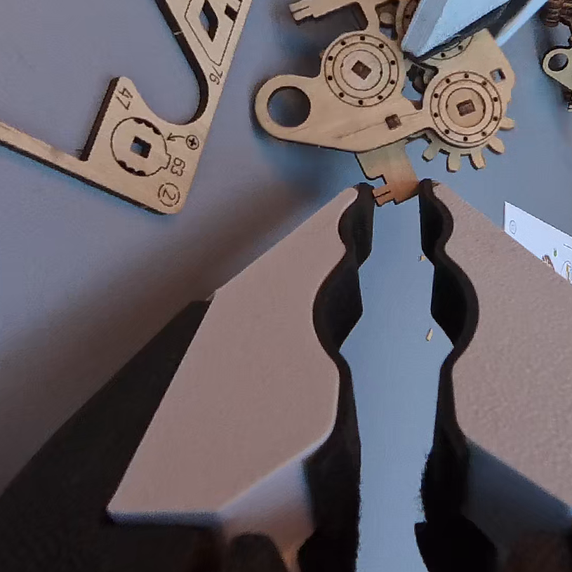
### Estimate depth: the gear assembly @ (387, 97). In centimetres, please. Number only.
13.5

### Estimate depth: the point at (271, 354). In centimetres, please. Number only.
8.8

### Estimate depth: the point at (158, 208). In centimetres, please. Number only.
11.9

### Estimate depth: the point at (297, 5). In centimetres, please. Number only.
13.7

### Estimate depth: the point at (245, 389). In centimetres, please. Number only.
8.3

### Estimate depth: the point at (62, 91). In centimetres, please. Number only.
10.9

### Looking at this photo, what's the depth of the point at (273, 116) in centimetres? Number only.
14.1

